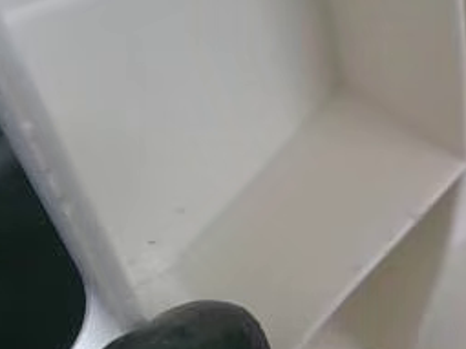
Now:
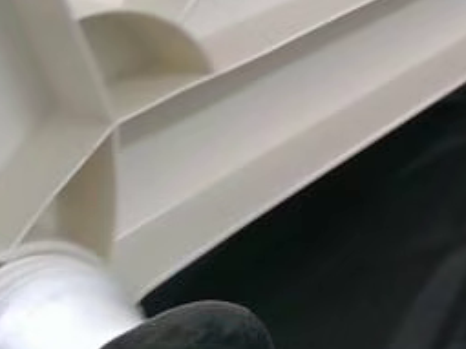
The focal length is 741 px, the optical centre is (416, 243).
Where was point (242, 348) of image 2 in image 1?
on the gripper
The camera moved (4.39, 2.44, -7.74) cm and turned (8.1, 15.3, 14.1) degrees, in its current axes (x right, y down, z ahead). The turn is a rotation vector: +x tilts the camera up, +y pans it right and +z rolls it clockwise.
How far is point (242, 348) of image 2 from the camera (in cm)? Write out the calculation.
In image 1: it moves with the camera, so can't triangulate
Depth by eye ≈ 9.1 cm
